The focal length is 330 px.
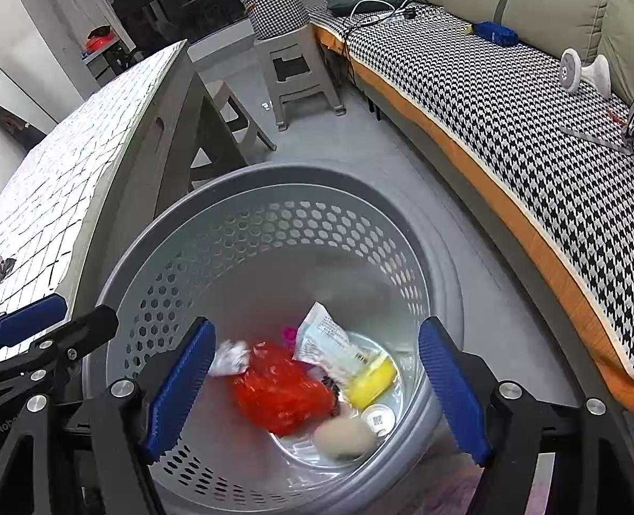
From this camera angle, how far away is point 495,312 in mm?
767

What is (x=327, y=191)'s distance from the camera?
24.4cm

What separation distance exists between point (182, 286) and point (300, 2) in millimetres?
1502

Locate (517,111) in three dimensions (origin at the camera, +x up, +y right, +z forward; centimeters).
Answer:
(32.0, 44.7, 56.6)

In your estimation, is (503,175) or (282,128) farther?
(282,128)

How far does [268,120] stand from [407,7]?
989mm

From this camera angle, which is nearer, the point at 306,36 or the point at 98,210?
the point at 98,210

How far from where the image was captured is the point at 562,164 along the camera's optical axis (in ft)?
1.488

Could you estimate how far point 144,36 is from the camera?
8.622 feet

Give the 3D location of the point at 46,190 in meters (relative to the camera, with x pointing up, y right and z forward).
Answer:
(0.109, -0.460, 0.401)

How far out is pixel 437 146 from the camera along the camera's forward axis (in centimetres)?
82.2

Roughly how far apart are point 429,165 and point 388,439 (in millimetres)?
1207

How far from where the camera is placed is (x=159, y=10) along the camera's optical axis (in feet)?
8.094

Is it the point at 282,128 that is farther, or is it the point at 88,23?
the point at 88,23

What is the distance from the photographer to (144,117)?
1.355ft

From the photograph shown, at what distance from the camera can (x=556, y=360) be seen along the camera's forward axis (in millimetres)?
630

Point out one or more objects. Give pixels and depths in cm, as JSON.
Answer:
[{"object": "red crinkled bag", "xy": [284, 393], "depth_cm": 30.7}, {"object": "white packet", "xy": [329, 343], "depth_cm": 36.7}, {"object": "beige plush toy", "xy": [346, 438], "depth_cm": 31.2}, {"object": "crumpled white paper", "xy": [231, 357], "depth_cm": 34.1}, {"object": "grey perforated basket", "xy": [294, 174], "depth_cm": 24.6}]

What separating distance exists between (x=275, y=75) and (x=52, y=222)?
1.411 m
